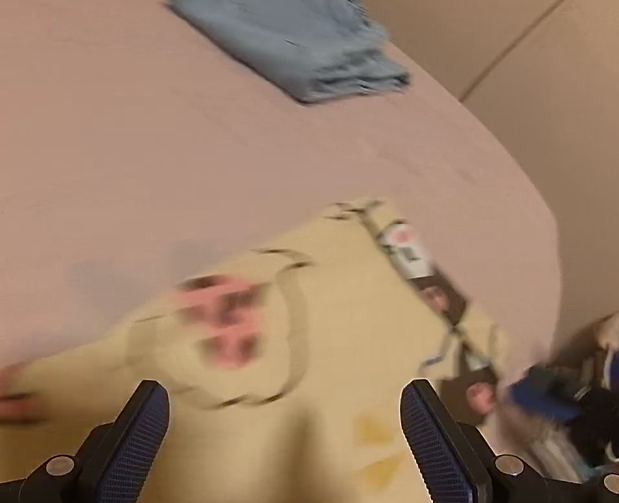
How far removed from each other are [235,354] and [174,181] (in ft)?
0.34

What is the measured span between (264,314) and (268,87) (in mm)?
205

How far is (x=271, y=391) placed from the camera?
0.16 meters

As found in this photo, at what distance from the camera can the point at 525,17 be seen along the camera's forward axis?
0.69m

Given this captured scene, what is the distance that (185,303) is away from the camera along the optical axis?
0.16m

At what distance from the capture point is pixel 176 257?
0.18 meters

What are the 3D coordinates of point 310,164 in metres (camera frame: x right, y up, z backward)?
(0.001, 0.059, -0.267)

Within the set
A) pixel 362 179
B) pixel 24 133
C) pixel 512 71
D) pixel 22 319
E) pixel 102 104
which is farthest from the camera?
pixel 512 71

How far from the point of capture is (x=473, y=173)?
0.40 meters

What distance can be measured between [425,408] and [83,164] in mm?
193

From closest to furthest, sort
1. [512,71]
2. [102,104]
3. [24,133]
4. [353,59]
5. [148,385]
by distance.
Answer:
[148,385] → [24,133] → [102,104] → [353,59] → [512,71]

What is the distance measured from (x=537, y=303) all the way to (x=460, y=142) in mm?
201

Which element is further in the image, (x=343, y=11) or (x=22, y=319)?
(x=343, y=11)

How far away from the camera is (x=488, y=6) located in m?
0.72

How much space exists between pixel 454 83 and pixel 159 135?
0.85 metres

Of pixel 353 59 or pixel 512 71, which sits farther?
pixel 512 71

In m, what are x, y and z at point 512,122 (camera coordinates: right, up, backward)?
(0.481, 0.311, -0.828)

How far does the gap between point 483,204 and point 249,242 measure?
0.859 ft

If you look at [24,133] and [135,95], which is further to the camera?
[135,95]

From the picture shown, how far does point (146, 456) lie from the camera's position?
83mm

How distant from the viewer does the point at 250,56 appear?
0.31 meters

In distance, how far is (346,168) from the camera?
0.933 feet

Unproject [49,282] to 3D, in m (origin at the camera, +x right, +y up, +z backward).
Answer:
(-0.108, -0.012, -0.142)
